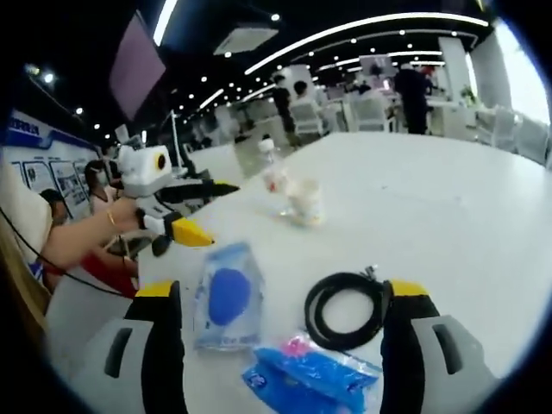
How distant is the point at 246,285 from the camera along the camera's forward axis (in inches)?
10.54

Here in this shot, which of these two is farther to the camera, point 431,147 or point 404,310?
point 431,147

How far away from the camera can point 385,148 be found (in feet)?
2.032

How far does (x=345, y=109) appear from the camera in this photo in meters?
3.057

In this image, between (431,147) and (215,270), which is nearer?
(215,270)

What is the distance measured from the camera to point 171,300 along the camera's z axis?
2.92 inches

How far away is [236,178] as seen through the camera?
2.127 metres

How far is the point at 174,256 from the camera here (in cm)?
40.8

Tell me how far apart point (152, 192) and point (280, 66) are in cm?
541.6

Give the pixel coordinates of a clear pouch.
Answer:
(225, 296)

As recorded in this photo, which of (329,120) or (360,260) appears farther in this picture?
(329,120)

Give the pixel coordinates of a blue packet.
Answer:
(315, 373)

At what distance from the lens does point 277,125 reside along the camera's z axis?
15.326 feet

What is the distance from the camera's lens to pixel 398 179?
16.21 inches

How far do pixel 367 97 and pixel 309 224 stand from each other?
2.381 meters

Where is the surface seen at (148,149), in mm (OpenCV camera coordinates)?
(-182, -75, 198)

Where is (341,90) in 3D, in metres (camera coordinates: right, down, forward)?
(1.181, -2.144, 2.874)

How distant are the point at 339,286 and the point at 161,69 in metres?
0.742

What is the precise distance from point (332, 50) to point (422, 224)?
17.853 ft

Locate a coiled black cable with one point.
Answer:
(341, 309)
